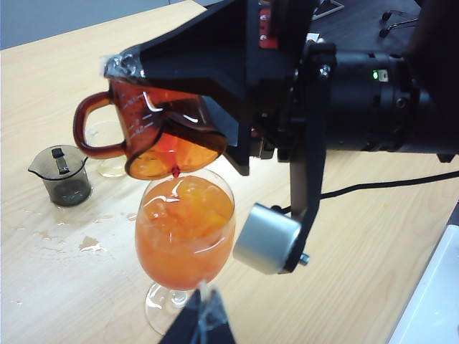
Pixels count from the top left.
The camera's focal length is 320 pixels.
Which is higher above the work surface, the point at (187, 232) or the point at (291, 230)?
The point at (291, 230) is higher.
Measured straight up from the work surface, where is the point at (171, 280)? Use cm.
It's 15.1 centimetres up.
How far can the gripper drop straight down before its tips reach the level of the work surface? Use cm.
The tips are 28.9 centimetres up.
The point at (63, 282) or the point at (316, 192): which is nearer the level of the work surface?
It's the point at (63, 282).
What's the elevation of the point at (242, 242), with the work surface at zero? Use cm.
Its height is 26.5 centimetres.
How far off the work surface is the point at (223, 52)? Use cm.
Its height is 30.3 centimetres.
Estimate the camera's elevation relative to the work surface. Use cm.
The camera is at 38.6 centimetres.
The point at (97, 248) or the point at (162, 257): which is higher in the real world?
It's the point at (162, 257).
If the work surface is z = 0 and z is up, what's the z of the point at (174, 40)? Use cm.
Its height is 30.4 centimetres.
